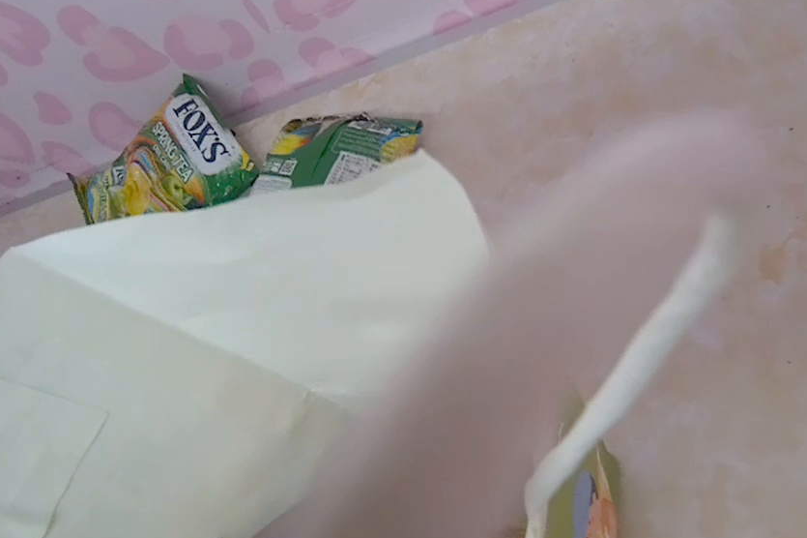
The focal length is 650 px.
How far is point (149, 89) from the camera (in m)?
0.584
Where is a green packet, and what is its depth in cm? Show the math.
Location: (327, 151)
Endpoints: (264, 159), (419, 135)
Size in pixels = √((419 - 264)² + (159 - 135)²) = 157 px
Physical size ≈ 12.1 cm
Distance = focal length · physical size / size in pixels = 650 · 12.1 / 157 = 50.1 cm
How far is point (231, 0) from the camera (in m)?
0.516
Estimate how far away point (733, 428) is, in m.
0.339
